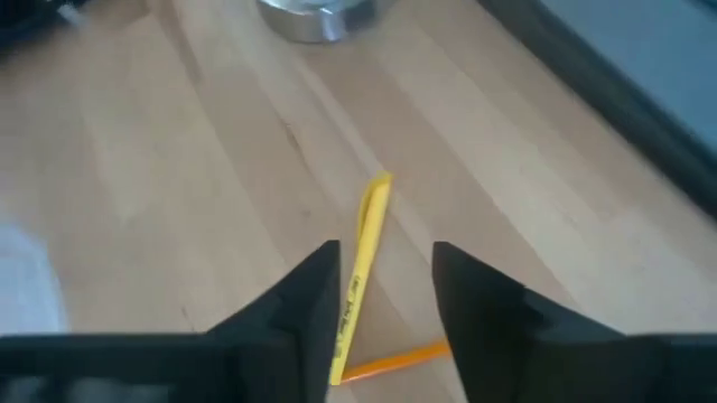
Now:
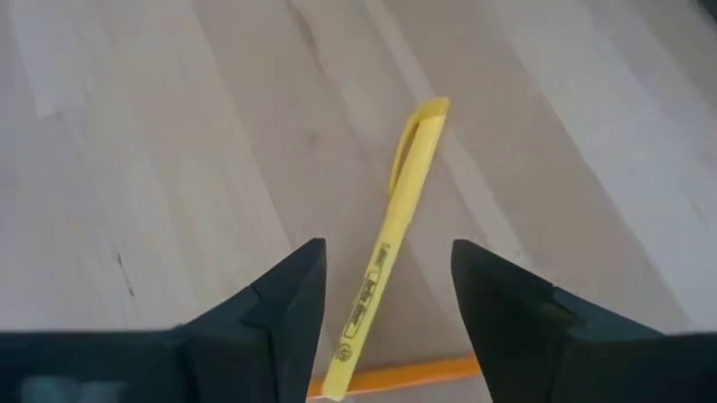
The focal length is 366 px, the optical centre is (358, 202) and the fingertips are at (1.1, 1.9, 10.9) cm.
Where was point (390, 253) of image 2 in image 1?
[360, 282]
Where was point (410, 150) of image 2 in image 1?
[368, 211]
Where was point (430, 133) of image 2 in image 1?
[381, 197]
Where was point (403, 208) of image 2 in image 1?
[368, 251]
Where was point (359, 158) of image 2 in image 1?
[335, 221]
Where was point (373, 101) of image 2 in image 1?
[341, 181]
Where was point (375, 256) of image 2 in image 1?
[351, 285]
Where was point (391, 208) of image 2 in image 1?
[359, 252]
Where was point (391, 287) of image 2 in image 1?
[365, 305]
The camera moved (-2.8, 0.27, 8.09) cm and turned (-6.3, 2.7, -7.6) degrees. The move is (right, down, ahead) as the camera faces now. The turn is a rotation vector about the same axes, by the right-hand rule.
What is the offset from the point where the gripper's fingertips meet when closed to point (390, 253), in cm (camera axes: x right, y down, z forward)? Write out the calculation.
Match in image 1: (360, 282)
Lens distortion: small
Without the rotation = (360, 282) rotated by (6.3, -2.7, 7.6) degrees = (335, 239)
Disparity in x = 335 − 390 = -55 px
Pixels from centre = 335 − 358 = -23 px
Depth = (focal length × move right − pixels from centre × move ahead) ÷ disparity = (366 × (-2.8) − (-23) × 8.09) ÷ (-55) = (-1024.8 − (-186.07)) ÷ (-55) = -838.73 ÷ (-55) = 15.2 cm
Right of the camera = (x − centre x) × depth ÷ focal length = (390 − 358) × 15.2 ÷ 366 = 1.3 cm
Down from the camera = (y − centre y) × depth ÷ focal length = (253 − 202) × 15.2 ÷ 366 = 2.1 cm
From the fingertips = (right, down, depth) − fingertips = (1.3, 2.1, 15.2) − (1.1, 1.9, 10.9) = (0.2, 0.2, 4.3) cm
Between the fingers? no
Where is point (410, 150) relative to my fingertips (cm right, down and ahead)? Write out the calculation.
Match in image 1: (368, 211)
Lens distortion: small
Without the rotation = (368, 211) rotated by (6.3, -2.7, 7.6) degrees = (352, 171)
Disparity in x = 352 − 410 = -58 px
Pixels from centre = 352 − 358 = -6 px
Depth = (focal length × move right − pixels from centre × move ahead) ÷ disparity = (366 × (-2.8) − (-6) × 8.09) ÷ (-58) = (-1024.8 − (-48.54)) ÷ (-58) = -976.26 ÷ (-58) = 16.8 cm
Right of the camera = (x − centre x) × depth ÷ focal length = (410 − 358) × 16.8 ÷ 366 = 2.4 cm
Down from the camera = (y − centre y) × depth ÷ focal length = (150 − 202) × 16.8 ÷ 366 = -2.4 cm
From the fingertips = (right, down, depth) − fingertips = (2.4, -2.4, 16.8) − (1.1, 1.9, 10.9) = (1.3, -4.3, 5.9) cm
Between the fingers? no
